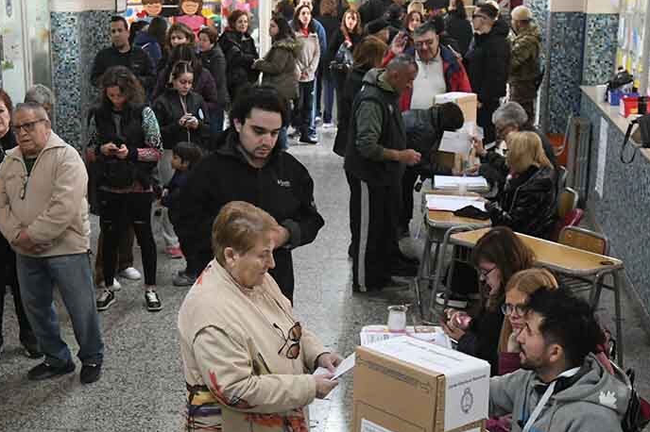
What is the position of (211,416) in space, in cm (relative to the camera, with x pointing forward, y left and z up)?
(364, 38, -67)

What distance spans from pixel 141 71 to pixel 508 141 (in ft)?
16.0

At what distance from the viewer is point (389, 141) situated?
7.72 meters

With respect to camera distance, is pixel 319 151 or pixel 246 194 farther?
pixel 319 151

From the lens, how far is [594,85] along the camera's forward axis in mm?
11835

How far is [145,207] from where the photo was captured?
7.62 meters

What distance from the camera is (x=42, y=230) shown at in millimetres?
5940

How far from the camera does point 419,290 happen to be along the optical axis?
763 centimetres

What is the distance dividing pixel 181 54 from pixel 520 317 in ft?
19.4

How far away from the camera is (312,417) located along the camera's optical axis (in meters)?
5.90

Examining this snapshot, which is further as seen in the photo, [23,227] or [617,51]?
[617,51]

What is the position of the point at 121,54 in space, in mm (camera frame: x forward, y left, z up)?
(10643, 1957, 1557)

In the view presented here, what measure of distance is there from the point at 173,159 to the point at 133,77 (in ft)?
2.56

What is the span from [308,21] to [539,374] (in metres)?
10.6

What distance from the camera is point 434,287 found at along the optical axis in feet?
22.8

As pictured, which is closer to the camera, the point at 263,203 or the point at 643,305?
the point at 263,203

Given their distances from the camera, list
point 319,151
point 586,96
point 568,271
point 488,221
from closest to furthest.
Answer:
point 568,271 < point 488,221 < point 586,96 < point 319,151

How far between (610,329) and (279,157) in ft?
11.1

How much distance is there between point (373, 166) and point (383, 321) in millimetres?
1085

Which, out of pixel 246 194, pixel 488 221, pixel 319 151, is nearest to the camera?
pixel 246 194

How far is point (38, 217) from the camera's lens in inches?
235

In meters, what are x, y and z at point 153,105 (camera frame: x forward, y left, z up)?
(8.80, 1.36, 0.88)

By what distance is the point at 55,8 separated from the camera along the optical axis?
12.0m
